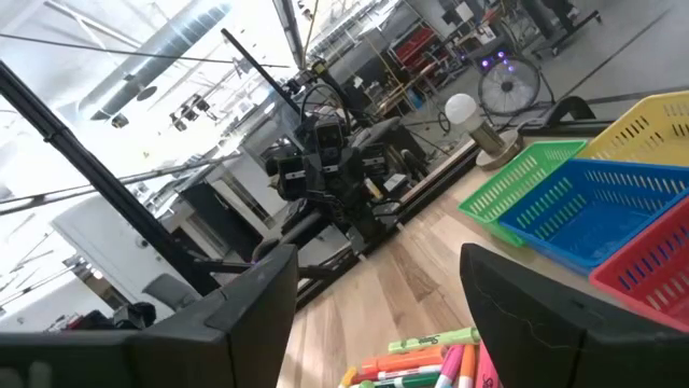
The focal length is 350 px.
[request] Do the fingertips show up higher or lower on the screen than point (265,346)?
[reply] higher
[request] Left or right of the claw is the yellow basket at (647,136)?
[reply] right
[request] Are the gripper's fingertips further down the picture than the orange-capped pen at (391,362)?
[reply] no
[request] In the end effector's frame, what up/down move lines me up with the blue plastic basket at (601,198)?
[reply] down by 8.3 cm
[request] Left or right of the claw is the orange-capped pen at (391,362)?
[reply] right
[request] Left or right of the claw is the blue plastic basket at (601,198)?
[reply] right
